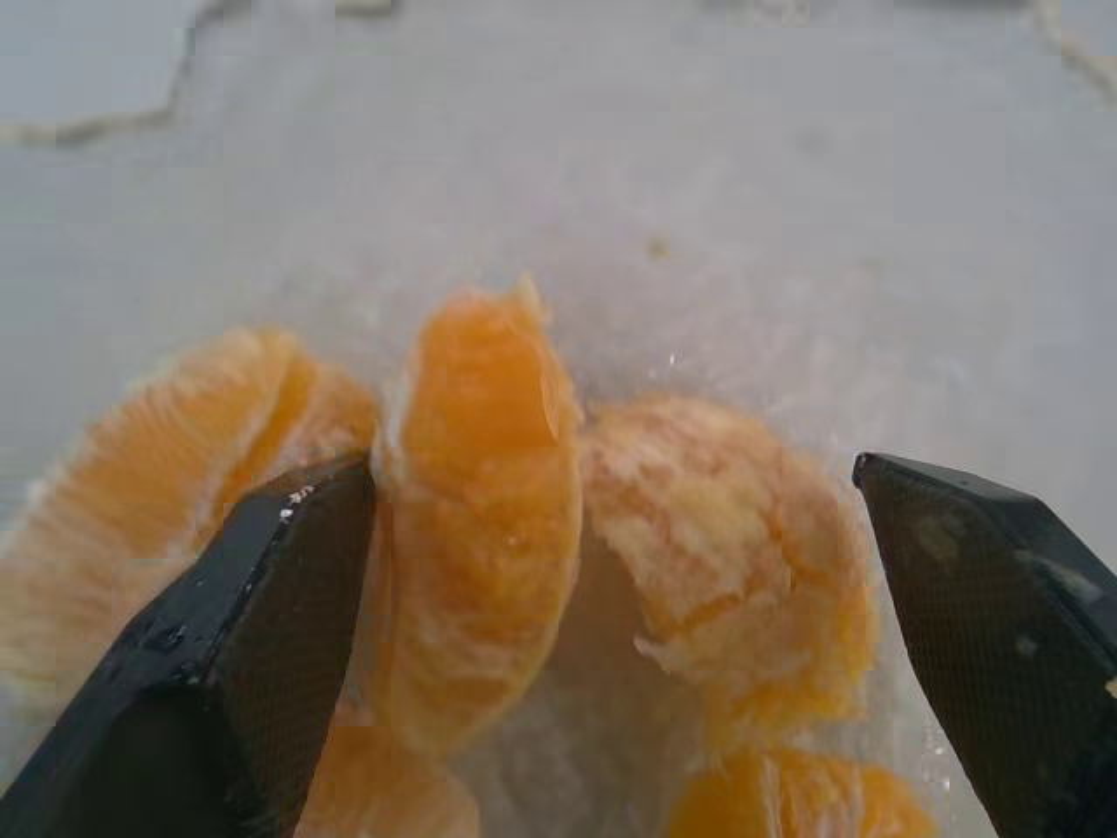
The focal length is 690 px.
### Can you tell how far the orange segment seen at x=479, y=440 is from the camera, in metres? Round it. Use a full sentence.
The estimated depth of the orange segment seen at x=479, y=440 from the camera is 0.09 metres.

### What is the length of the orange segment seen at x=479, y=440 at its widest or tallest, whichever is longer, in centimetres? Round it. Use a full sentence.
Measured along its longest side, the orange segment seen at x=479, y=440 is about 6 centimetres.

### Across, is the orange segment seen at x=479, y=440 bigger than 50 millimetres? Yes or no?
no

